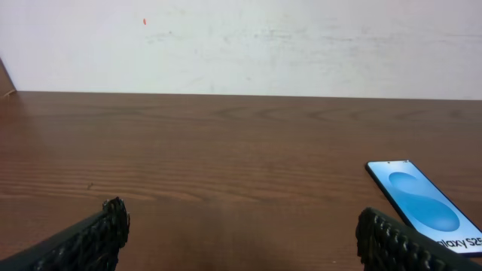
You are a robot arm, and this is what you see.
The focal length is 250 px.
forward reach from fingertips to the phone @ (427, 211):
159 millimeters
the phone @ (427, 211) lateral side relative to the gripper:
right
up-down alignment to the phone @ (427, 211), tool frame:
down: 144 millimeters
